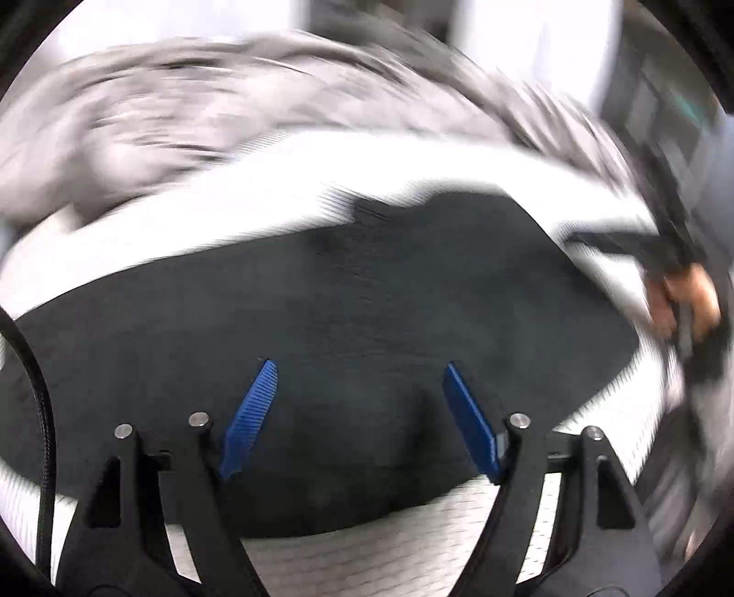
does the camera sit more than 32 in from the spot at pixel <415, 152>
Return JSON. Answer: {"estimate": false}
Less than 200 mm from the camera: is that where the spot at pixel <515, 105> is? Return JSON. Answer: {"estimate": false}
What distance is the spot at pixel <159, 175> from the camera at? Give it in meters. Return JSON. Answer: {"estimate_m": 0.335}
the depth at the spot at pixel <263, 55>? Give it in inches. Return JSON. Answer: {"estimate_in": 18.5}
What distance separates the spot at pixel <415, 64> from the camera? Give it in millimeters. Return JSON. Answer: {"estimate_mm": 541}
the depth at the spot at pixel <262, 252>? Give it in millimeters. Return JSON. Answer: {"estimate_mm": 246}
